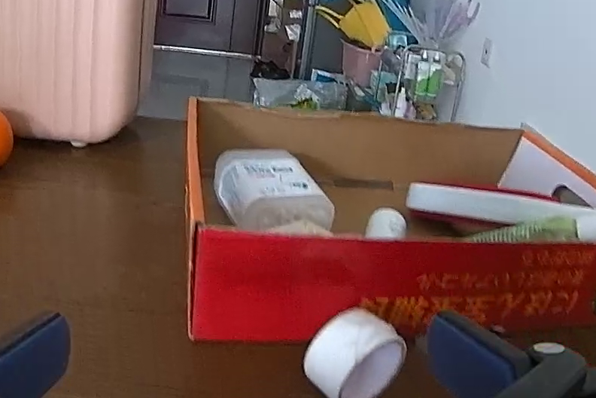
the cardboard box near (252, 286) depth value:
282 mm
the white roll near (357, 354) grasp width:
45 mm
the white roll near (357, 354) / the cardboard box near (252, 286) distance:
66 mm
